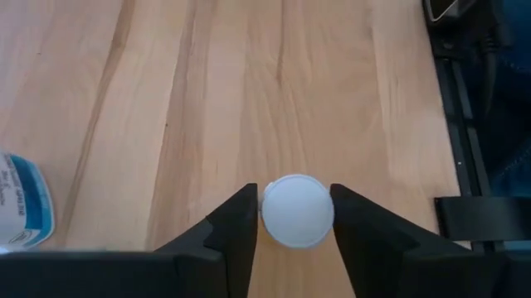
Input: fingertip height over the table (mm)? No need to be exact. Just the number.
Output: 45
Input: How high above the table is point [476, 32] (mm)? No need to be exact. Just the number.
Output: 24
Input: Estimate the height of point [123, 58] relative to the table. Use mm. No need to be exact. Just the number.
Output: 0
